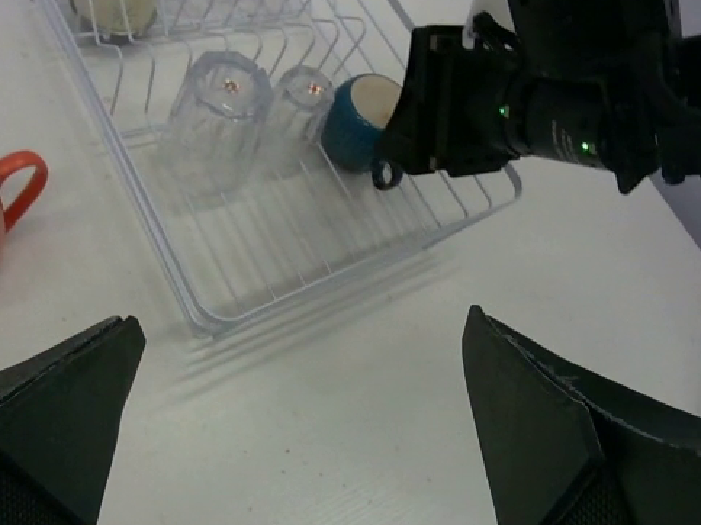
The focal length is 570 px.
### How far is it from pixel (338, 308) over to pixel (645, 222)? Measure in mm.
452

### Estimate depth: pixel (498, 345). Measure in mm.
117

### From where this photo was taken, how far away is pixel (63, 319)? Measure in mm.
410

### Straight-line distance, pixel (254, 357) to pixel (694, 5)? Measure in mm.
696

